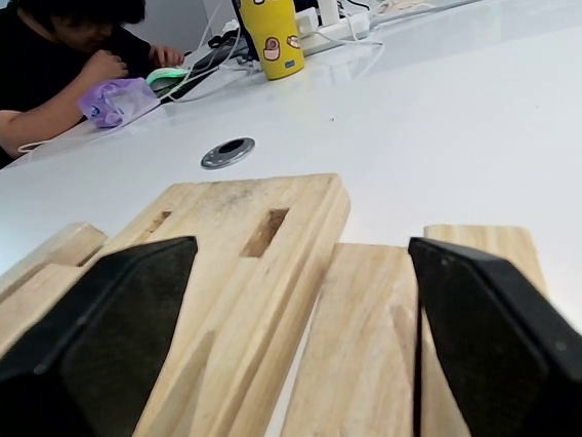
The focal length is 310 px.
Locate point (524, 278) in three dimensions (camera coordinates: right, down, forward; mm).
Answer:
(46, 12, 61)

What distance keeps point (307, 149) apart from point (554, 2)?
38.7cm

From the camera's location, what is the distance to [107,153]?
1.587ft

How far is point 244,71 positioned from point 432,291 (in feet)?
2.273

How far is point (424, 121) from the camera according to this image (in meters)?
0.243

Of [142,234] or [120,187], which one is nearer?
[142,234]

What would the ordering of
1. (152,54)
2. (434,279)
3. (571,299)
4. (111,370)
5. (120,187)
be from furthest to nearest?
1. (152,54)
2. (120,187)
3. (571,299)
4. (434,279)
5. (111,370)

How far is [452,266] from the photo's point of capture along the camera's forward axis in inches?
2.82

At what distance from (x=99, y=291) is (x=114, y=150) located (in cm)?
50.1

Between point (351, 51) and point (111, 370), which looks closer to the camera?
point (111, 370)

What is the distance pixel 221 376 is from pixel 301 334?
0.128ft

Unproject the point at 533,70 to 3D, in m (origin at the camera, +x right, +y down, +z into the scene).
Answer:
(0.195, -0.119, 0.255)

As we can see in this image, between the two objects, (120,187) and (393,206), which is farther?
(120,187)

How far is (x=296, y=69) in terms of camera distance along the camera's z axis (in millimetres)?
517

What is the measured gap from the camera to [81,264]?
8.56 inches

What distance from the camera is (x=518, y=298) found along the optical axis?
0.184 ft

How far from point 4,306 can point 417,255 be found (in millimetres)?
228

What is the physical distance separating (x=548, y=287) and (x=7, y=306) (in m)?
0.270

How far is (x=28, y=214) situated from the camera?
0.369 meters

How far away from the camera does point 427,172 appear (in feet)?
0.623

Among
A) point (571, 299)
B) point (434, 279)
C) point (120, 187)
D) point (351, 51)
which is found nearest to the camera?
point (434, 279)

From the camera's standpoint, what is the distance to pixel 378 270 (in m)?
0.119

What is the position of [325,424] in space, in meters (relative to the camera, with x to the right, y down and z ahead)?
(0.010, 0.057, 0.084)
